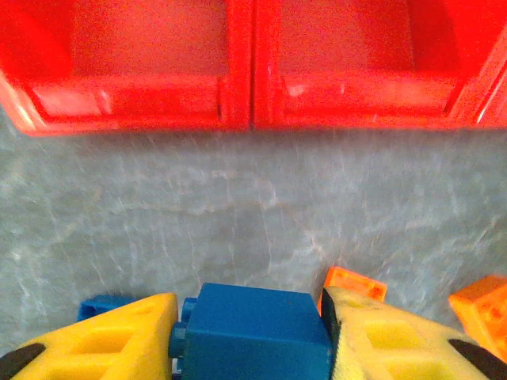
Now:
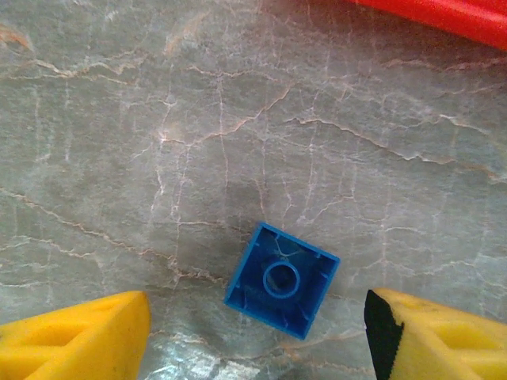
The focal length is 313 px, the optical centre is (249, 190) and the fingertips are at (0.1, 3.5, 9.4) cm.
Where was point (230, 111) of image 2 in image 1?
[61, 221]
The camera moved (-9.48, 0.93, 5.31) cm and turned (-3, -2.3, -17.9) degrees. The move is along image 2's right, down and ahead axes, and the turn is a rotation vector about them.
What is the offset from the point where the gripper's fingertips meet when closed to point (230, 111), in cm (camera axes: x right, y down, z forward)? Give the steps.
In image 1: (61, 221)
Lens distortion: small
With the camera's turn undone = (61, 221) rotated by (3, 2.3, 17.9) degrees = (79, 148)
Shift in x = 79 − 230 = -151 px
Pixels from centre = 79 − 249 = -170 px
Depth = (focal length × move right − pixels from centre × move ahead) / shift = (313 × (-9.48) − (-170) × 5.31) / (-151) = (-2967.24 − (-902.7)) / (-151) = -2064.54 / (-151) = 13.7 cm
Right of the camera = (x − centre x) × depth / focal length = (230 − 249) × 13.7 / 313 = -0.8 cm
Down from the camera = (y − centre y) × depth / focal length = (111 − 190) × 13.7 / 313 = -3.5 cm
From the fingertips = (right, down, depth) − fingertips = (-0.8, -3.5, 13.7) − (0.1, 3.5, 9.4) = (-0.9, -7.0, 4.3) cm
Between the fingers? no
